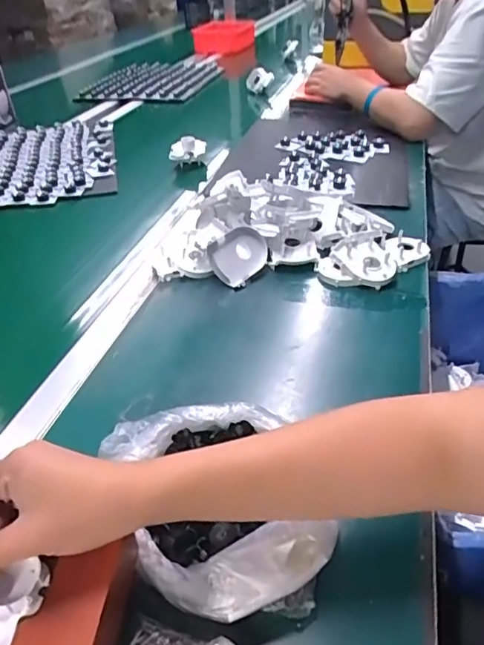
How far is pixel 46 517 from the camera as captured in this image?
28.8cm

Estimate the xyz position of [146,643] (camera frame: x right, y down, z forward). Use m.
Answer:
(-0.061, 0.205, 0.325)

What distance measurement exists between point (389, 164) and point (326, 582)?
2.645 ft

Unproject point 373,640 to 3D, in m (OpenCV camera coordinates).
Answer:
(0.086, 0.210, 0.336)

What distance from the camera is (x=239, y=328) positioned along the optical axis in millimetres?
607

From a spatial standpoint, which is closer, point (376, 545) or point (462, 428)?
point (462, 428)

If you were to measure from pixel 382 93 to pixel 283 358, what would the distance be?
2.466ft

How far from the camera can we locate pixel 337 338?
56.7 centimetres

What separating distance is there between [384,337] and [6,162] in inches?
32.22

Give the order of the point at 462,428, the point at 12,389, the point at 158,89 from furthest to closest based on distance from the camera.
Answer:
the point at 158,89 > the point at 12,389 > the point at 462,428

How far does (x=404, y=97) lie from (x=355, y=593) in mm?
949

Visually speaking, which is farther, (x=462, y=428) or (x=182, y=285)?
(x=182, y=285)

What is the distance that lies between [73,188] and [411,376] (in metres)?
0.674

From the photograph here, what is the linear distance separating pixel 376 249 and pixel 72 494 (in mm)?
511

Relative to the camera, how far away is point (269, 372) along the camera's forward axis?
1.760 feet

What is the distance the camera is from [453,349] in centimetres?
97.3

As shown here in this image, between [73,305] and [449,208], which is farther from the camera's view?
[449,208]

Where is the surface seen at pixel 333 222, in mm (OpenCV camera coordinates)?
(135, -148, 748)

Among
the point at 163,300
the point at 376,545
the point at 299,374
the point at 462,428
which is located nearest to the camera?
the point at 462,428

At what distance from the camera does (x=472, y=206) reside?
3.929 feet

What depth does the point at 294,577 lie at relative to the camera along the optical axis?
0.339 m

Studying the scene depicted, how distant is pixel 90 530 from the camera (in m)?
0.295

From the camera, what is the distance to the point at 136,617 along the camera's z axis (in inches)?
13.47
